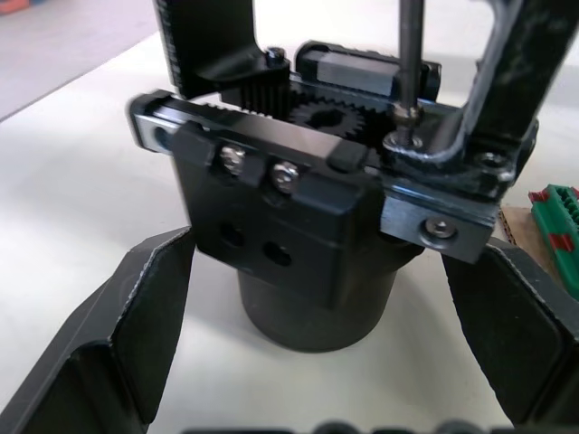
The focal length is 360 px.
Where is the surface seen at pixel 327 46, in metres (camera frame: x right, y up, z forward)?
(0.010, 0.041, 0.087)

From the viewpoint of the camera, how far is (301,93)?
84mm

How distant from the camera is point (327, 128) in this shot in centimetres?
7.5

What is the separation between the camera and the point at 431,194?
5.7cm

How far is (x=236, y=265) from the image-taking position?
0.07 m

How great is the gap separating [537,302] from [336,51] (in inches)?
2.68

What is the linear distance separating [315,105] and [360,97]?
0.41 inches

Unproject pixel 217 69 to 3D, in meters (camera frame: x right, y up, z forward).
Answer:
(-0.015, 0.031, 0.077)

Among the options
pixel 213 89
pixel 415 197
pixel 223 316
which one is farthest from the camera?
pixel 223 316

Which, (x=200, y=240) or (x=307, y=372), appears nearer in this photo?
(x=200, y=240)

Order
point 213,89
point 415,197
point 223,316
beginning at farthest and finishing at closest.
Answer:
point 223,316
point 213,89
point 415,197

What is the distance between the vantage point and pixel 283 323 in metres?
0.09

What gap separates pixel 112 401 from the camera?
60 millimetres

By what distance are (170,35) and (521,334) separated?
8.6cm

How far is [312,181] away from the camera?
56mm

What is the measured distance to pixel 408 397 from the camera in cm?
9.1

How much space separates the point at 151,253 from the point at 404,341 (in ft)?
0.24

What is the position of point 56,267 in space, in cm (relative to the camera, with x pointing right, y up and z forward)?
(-8.0, -1.8, 12.3)

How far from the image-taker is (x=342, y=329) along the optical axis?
9.1 cm

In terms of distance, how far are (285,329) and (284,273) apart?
32mm

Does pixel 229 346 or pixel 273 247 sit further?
pixel 229 346

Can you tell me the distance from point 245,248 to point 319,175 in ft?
0.07
